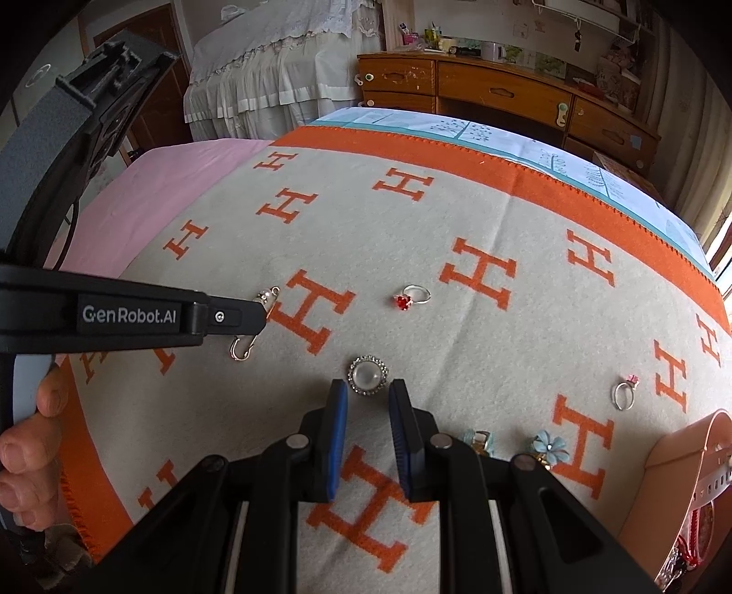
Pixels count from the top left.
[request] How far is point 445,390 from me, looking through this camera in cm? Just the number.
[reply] 12.9
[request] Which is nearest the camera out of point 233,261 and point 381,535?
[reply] point 381,535
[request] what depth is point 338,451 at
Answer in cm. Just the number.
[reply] 8.3
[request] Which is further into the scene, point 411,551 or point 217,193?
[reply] point 217,193
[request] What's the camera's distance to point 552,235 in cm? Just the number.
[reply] 18.2
